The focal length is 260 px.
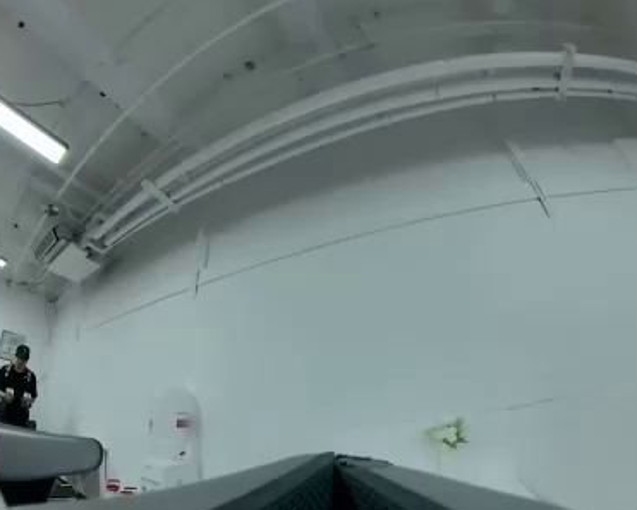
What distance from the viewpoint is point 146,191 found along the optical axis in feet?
6.805

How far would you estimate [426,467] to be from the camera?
0.846m

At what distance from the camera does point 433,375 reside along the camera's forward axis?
107.0 centimetres

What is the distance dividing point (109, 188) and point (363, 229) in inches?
127.78

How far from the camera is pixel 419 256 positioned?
1.437m

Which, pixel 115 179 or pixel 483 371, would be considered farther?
pixel 115 179

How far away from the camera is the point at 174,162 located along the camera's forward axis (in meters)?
2.539

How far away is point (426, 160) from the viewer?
182.6 cm

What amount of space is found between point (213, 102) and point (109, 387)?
299.0 centimetres

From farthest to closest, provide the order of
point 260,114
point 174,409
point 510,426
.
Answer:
point 260,114, point 174,409, point 510,426

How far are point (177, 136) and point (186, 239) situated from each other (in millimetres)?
1043

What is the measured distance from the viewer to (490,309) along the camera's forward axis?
1123 millimetres

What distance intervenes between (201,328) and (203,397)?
20.83 inches

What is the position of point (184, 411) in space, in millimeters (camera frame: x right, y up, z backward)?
(-945, -1014, -1451)

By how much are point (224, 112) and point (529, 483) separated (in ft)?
11.051

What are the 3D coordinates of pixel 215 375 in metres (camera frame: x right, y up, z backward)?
(-0.726, -0.793, -1.587)

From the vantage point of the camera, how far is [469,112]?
1.951m

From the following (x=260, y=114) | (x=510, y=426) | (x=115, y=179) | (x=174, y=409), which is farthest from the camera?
(x=115, y=179)

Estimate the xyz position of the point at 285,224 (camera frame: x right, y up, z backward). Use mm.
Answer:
(-250, 241, -2041)

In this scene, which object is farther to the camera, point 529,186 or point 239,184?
point 239,184

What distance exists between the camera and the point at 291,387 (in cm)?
133.1

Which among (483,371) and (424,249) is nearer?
(483,371)

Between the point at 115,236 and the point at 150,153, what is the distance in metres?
1.014
